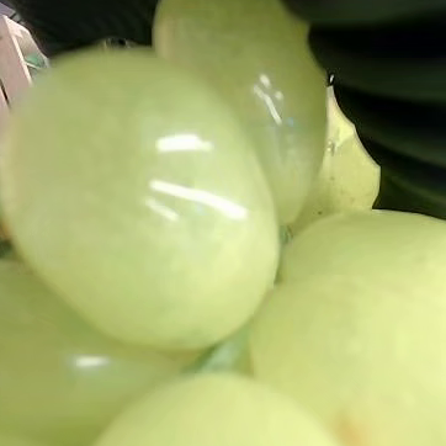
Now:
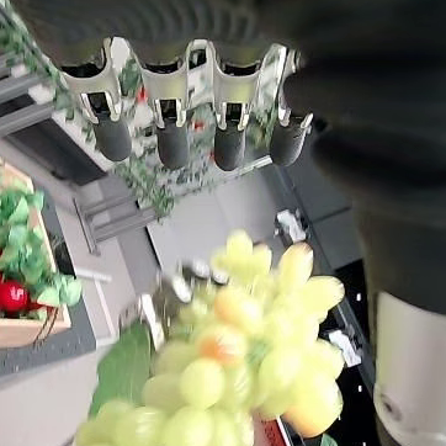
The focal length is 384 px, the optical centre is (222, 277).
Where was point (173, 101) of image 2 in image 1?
moved
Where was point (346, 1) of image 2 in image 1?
on the gripper
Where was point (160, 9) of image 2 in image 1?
on the gripper
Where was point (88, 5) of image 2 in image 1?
on the gripper
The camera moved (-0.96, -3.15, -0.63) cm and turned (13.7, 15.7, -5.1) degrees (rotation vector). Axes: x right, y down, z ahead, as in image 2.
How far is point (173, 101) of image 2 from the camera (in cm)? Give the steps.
Same point in image 1: it moved, so can't triangulate
Depth by eye ≈ 14.9 cm
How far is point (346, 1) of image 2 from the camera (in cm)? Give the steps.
Same point in image 1: it moves with the camera, so can't triangulate
Depth by eye ≈ 5.6 cm
